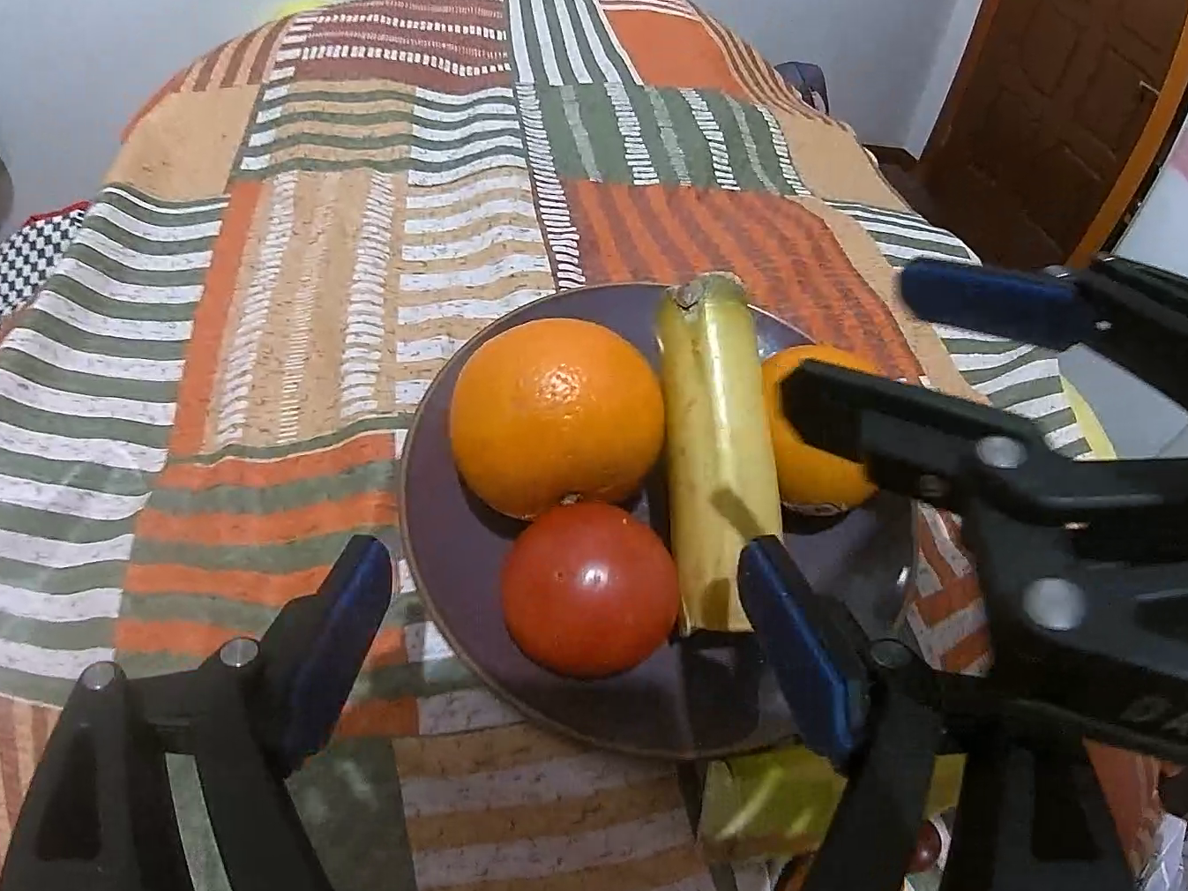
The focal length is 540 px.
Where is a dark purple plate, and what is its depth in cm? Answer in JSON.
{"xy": [699, 696], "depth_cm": 14.8}
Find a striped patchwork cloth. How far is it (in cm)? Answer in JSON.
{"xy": [175, 438], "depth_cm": 19.8}
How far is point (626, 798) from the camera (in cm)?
12.7
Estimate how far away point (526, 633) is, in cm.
13.6
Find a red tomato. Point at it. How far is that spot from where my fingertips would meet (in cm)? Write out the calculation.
Where the fingertips would meet: pixel (566, 540), depth ≈ 13.1 cm
Red tomato: pixel (587, 577), depth ≈ 13.5 cm
Ahead = object depth - fingertip depth = 13.5 - 13.1 = 0.4 cm
Right of the fingertips ≈ 0.5 cm
Down from the fingertips ≈ 1.1 cm
Straight-line distance = √(ahead² + right² + down²) = √(0.4² + 0.5² + 1.1²) = 1.3 cm
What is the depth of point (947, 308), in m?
0.12
